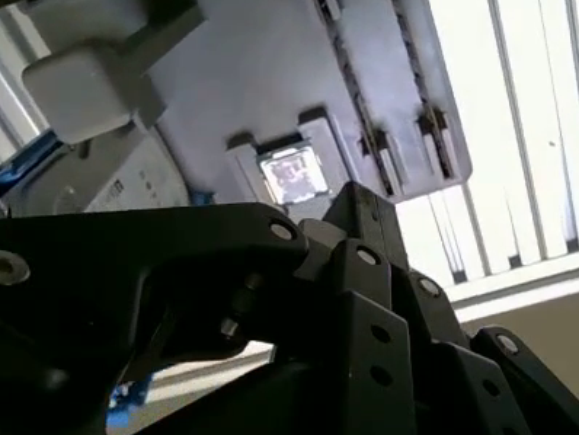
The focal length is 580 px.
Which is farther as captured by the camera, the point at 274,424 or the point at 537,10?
the point at 537,10

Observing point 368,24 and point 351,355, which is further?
point 368,24

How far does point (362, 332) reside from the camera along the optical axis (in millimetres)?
88

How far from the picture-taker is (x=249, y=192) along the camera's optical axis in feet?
1.177

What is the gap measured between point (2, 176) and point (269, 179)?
158 mm

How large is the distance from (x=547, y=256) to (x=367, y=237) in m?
0.300

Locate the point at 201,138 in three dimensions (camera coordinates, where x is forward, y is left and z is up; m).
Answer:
(0.352, 0.052, 0.047)

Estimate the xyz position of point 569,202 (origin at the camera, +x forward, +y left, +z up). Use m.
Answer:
(0.362, -0.183, 0.010)

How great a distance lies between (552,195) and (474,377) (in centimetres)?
30.8

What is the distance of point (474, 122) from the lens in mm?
340

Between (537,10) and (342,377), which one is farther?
(537,10)

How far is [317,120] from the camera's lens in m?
0.330

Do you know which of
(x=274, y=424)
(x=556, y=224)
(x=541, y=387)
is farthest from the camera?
(x=556, y=224)

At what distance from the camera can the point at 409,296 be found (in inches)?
4.54

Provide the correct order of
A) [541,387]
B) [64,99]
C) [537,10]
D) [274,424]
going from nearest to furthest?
[274,424]
[541,387]
[64,99]
[537,10]

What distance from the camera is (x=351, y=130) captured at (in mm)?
341

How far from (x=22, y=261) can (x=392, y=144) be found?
0.929ft

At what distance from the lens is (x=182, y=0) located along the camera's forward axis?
314 millimetres

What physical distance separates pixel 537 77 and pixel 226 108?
0.181 m

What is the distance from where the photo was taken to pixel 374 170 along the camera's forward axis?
1.132ft

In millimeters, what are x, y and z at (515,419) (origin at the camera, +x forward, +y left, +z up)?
(83, -34, -30)

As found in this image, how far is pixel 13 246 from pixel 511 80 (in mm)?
307

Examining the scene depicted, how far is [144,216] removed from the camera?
0.326ft
